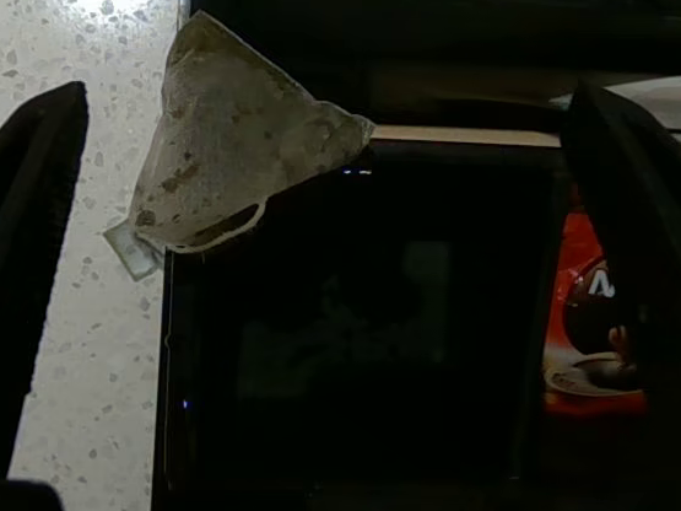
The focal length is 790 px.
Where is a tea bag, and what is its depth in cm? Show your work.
Location: (249, 138)
Endpoints: (168, 247), (282, 72)
Size in the image = √((282 − 168)² + (247 − 72)²) = 209 px
Actual size ≈ 3.8 cm
Depth = focal length × actual size ÷ size in the image = 790 × 3.8 ÷ 209 = 14.4 cm
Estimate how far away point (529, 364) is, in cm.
18.0
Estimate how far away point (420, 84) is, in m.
0.181
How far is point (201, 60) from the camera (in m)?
0.145
